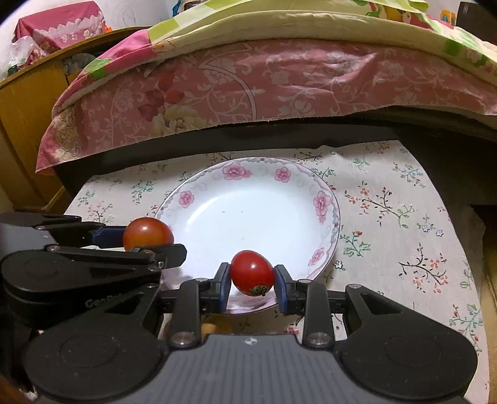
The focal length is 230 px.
Operator: Should the smaller red cherry tomato at (252, 275) go down or up in the frame in order to reach the white flowered plate at (273, 208)?
Robot: up
Operator: Toward which side of the frame must the flowered cloth at (399, 246) be moved to get to the white flowered plate at (273, 208)? Say left or right.
Robot: left
Operator: Toward which side of the frame must the flowered cloth at (399, 246) be moved to get to the smaller red cherry tomato at (252, 275)? Say left or right.
Robot: left
Operator: To end up at the flowered cloth at (399, 246), does the smaller red cherry tomato at (252, 275) have to move farther from the camera or closer to it?
Robot: farther
Operator: Is the 4.5cm finger gap too small to fit the smaller red cherry tomato at (252, 275)? Reply YES or NO.
Robot: NO.
Operator: If a person carried the white flowered plate at (273, 208) to the smaller red cherry tomato at (252, 275), would they be moving it farther from the camera or closer to the camera?
Robot: closer
